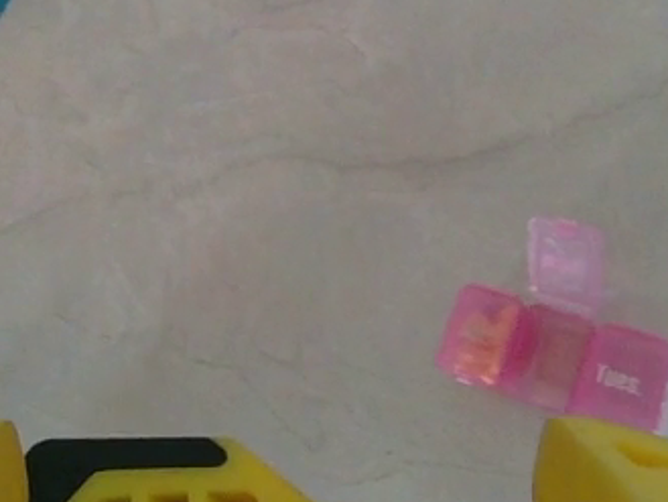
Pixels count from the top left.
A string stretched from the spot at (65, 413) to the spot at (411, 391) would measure 0.207 m.
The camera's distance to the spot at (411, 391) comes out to 0.370 m.
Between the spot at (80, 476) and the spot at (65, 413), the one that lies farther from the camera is the spot at (65, 413).
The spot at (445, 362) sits 0.346 m from the camera.
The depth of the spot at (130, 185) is 0.492 m.
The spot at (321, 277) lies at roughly 0.410 m from the camera.
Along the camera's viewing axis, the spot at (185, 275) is 0.449 m out.
